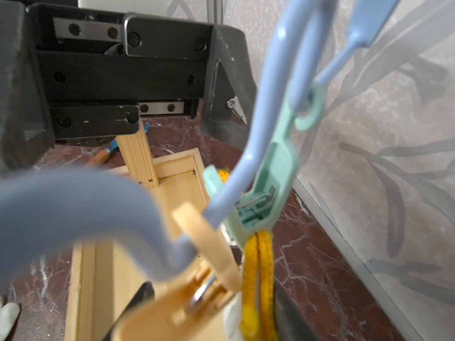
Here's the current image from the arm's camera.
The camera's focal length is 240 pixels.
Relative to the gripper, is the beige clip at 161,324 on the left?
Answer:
Yes
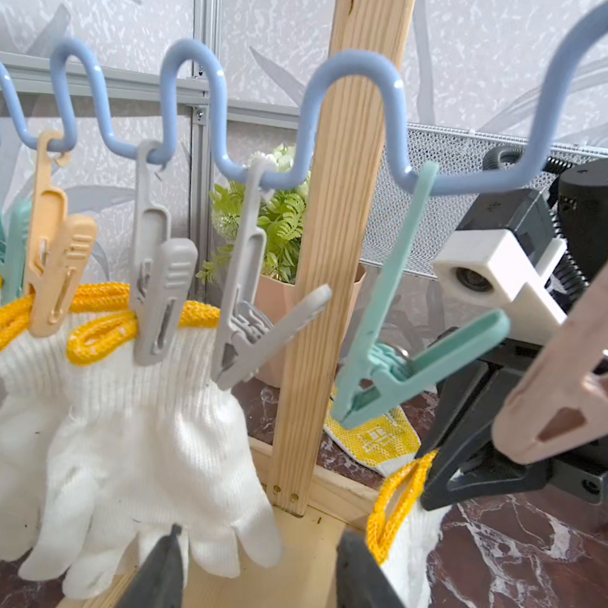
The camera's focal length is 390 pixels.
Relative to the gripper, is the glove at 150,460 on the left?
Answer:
Yes
